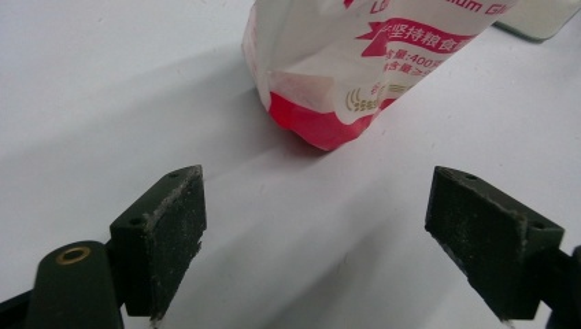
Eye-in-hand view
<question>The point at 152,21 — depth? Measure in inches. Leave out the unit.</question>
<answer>7.6</answer>
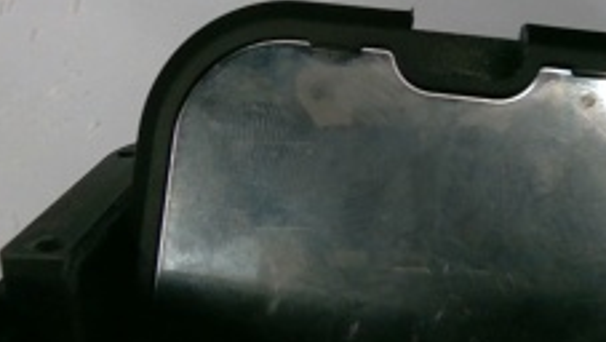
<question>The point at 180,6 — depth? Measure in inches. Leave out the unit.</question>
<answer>6.6</answer>
